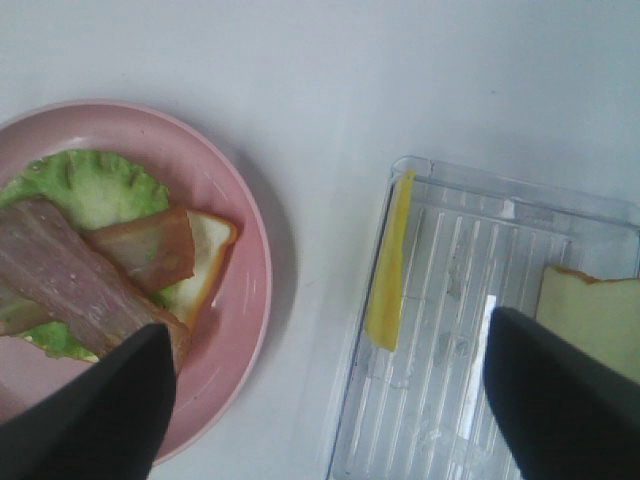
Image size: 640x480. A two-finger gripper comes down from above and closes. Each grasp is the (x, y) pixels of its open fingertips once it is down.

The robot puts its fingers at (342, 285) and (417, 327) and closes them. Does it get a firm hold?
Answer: Yes

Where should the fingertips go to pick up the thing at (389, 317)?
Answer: [[353, 251], [419, 260]]

